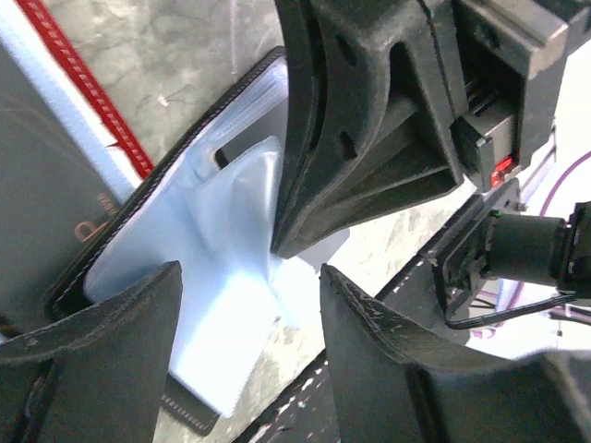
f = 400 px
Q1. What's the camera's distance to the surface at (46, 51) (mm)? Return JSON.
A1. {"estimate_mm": 118}

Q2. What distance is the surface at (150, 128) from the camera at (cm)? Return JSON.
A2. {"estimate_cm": 15.2}

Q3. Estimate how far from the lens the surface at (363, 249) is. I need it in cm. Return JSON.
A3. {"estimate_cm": 26.5}

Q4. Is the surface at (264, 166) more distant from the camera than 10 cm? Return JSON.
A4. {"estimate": true}

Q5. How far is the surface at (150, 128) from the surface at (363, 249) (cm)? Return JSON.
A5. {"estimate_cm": 16.1}

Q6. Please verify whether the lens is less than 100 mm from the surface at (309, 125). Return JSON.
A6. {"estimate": false}

